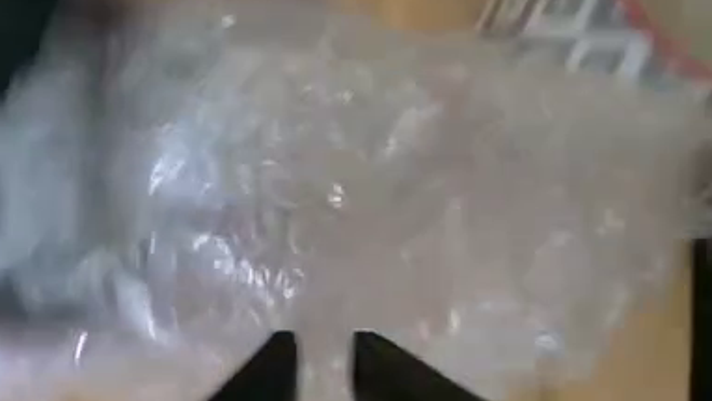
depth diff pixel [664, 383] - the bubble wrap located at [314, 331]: 0.088 metres
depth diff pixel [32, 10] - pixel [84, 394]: -0.054 metres
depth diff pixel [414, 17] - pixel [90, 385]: 0.098 metres
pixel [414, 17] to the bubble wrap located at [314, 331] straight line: 0.153 metres
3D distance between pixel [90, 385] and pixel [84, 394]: 0.005 metres
